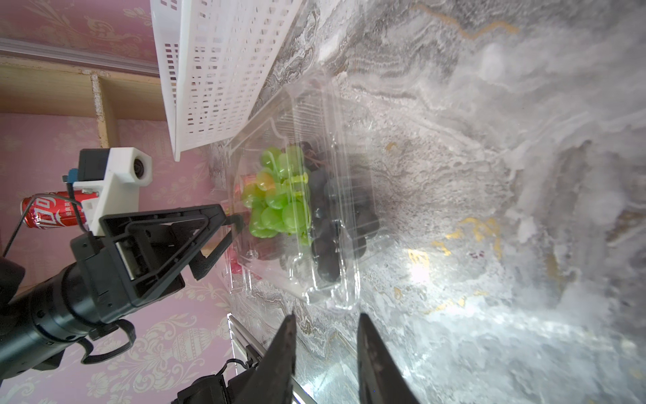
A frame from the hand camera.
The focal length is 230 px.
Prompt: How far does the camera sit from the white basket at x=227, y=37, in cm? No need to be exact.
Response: 20 centimetres

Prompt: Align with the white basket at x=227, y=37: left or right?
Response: left

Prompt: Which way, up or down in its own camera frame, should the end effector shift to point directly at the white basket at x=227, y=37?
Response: up

